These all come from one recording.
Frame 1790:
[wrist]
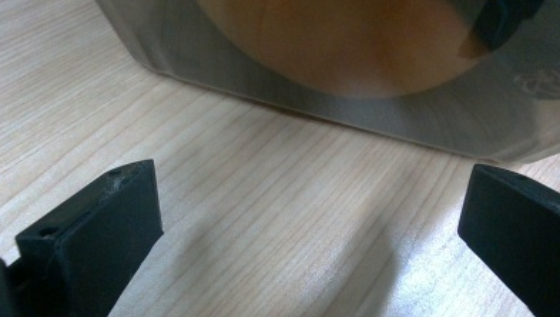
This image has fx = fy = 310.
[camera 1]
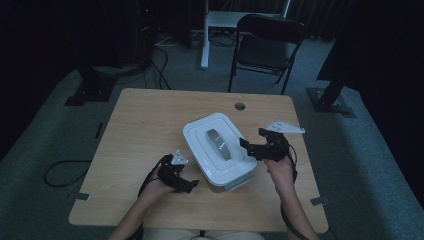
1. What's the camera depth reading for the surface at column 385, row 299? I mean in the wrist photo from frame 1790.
10.8 cm.
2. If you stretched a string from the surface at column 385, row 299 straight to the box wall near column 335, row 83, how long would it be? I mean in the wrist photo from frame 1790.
7.7 cm.
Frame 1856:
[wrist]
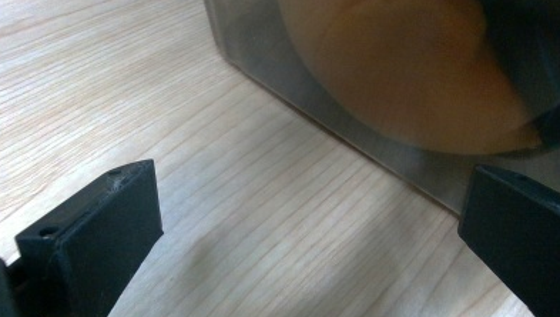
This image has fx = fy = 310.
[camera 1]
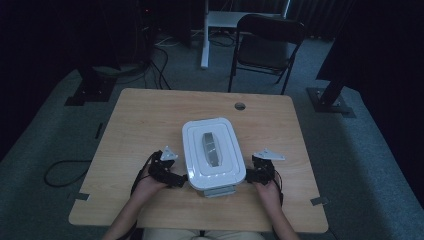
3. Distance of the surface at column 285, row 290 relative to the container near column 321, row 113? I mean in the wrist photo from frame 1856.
6.9 cm.
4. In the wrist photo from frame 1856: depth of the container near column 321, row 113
12.5 cm.
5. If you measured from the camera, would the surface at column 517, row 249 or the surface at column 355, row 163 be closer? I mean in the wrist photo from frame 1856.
The surface at column 517, row 249.
